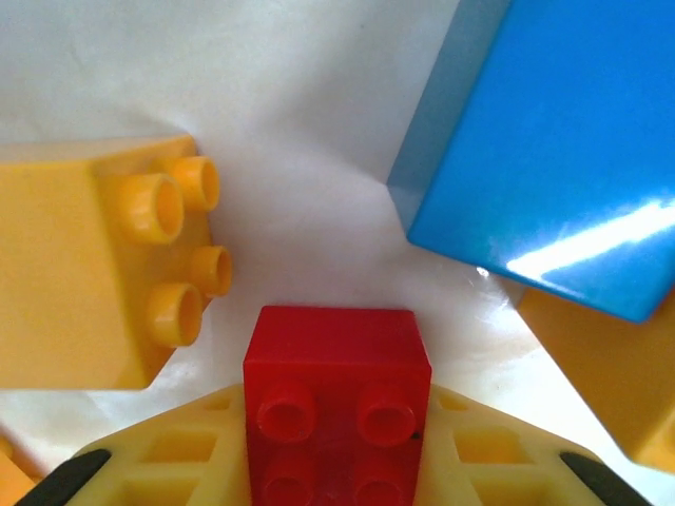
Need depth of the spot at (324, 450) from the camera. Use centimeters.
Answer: 7.4
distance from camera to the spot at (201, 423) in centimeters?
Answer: 7.2
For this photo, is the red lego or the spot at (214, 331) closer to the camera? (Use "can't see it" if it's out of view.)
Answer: red lego
